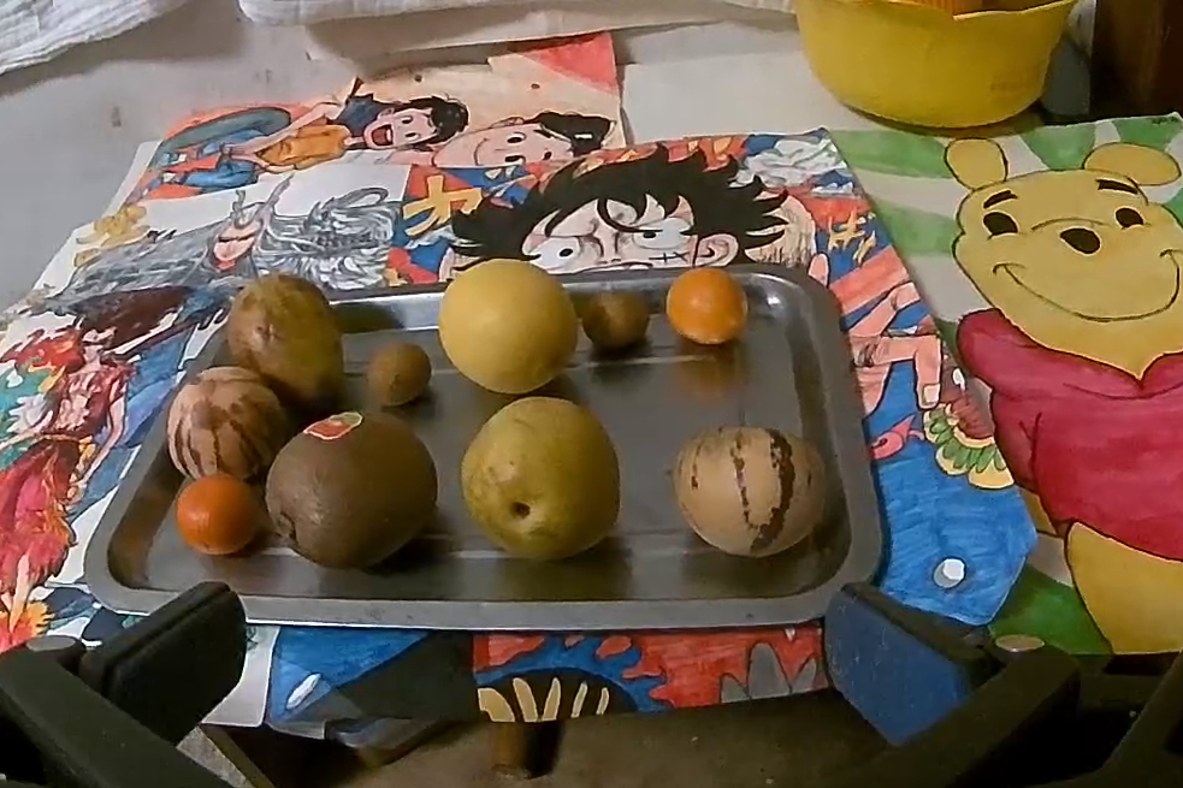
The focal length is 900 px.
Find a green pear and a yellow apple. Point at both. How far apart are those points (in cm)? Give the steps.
Green pear: at (539, 475), depth ≈ 28.2 cm
Yellow apple: at (507, 325), depth ≈ 36.7 cm
Offset across the image ≈ 5.3 cm
Depth offset = 36.7 − 28.2 = 8.5 cm
Straight-line distance = √(offset across the image² + depth offset²) = √(5.3² + 8.5²) = 10.0 cm
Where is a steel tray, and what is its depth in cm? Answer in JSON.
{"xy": [850, 413], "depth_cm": 32.9}
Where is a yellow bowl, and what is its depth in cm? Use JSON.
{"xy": [934, 52], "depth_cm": 45.2}
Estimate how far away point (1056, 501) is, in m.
0.29
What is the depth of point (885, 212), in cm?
45.0
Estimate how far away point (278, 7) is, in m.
0.58
